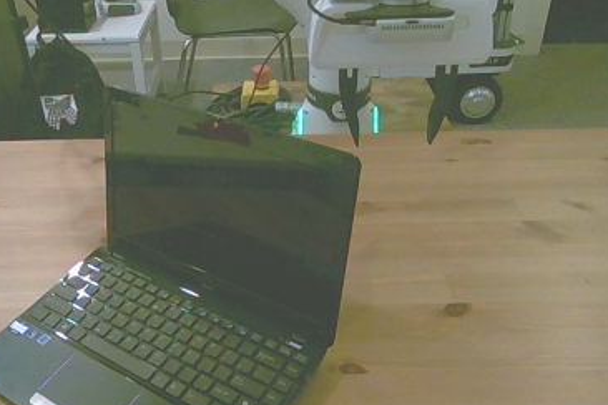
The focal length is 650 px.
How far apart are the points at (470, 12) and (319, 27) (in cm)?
15.8
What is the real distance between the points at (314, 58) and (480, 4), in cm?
17.9
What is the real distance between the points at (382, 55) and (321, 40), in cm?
6.9
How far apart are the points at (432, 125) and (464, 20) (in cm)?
12.2
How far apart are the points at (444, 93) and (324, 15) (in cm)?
16.6
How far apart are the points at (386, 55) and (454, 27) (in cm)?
7.6
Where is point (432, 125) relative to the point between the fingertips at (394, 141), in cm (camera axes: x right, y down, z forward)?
3.9, -1.8, -2.3
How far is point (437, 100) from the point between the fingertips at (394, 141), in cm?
7.0
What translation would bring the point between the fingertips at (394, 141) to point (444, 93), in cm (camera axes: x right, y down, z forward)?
4.6, -5.1, -4.1
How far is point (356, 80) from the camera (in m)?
0.72
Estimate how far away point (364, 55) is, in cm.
70.2
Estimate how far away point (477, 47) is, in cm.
69.3
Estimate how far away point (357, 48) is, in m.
0.70
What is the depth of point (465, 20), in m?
0.68
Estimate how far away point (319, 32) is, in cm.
68.8
